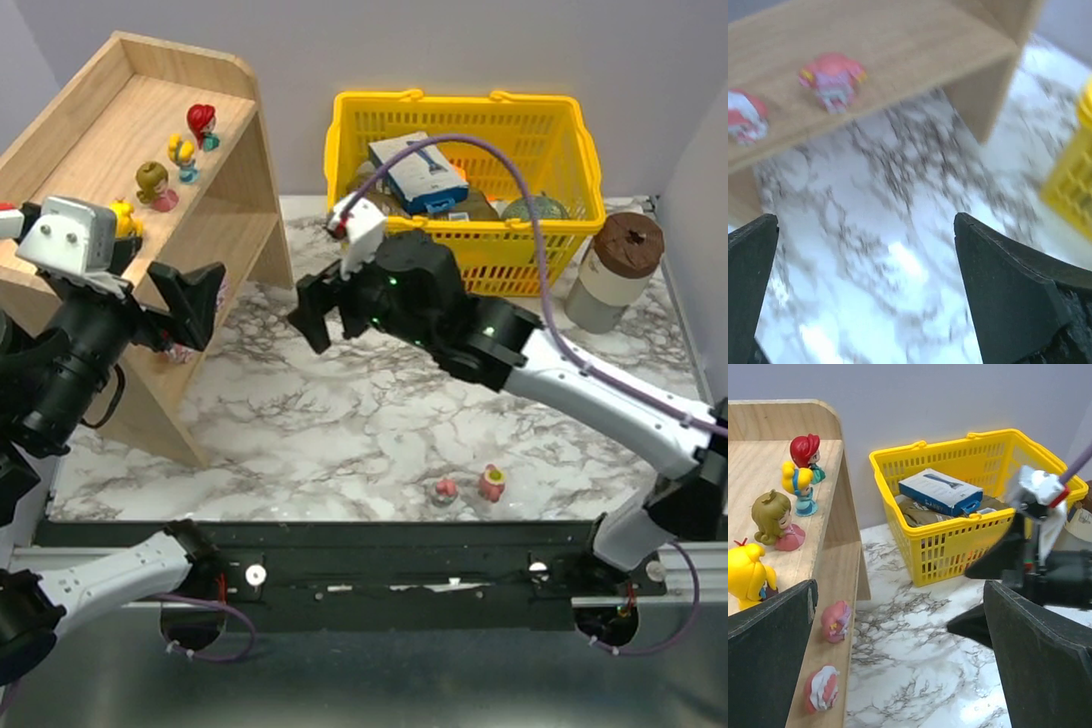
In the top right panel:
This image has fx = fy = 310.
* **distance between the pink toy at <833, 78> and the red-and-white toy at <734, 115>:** 3.6 in
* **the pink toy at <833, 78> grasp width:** 2.0 in
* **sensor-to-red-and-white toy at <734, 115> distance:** 10.5 in
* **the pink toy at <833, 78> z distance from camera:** 10.6 in
